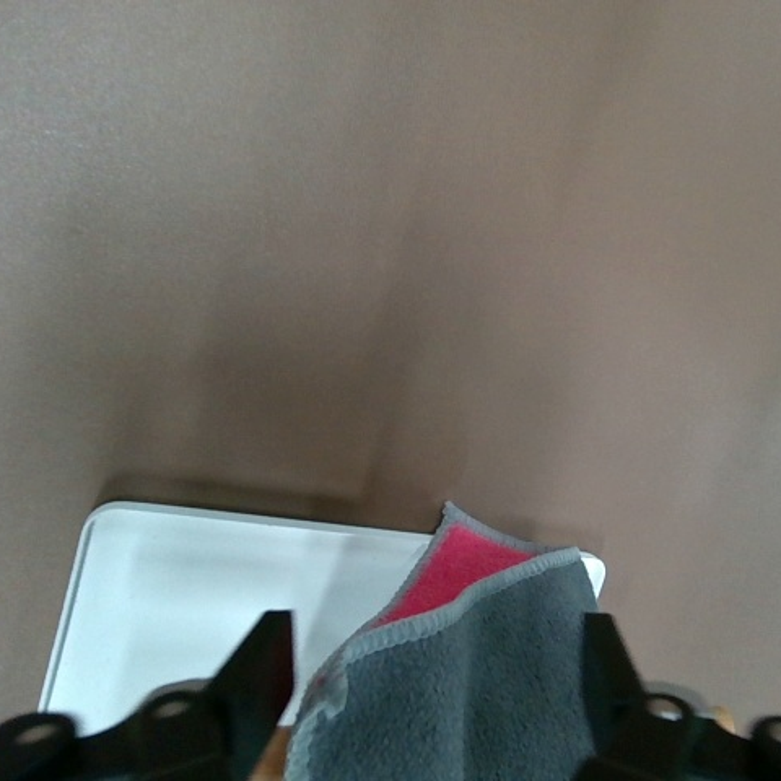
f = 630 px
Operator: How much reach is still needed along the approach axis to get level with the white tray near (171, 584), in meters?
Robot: 0.079
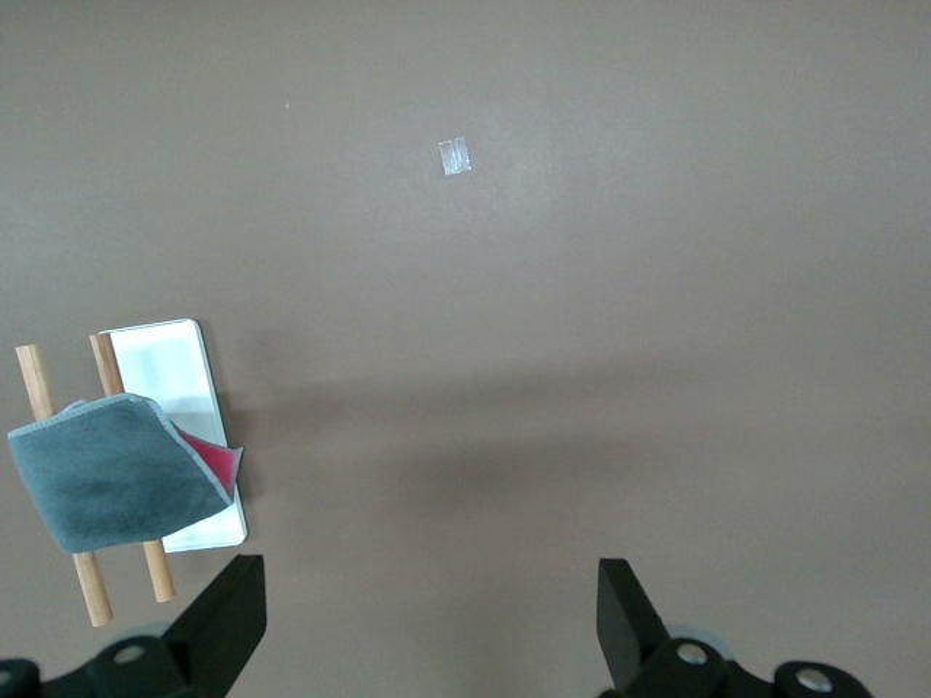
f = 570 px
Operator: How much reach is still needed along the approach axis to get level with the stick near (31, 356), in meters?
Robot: 0.278
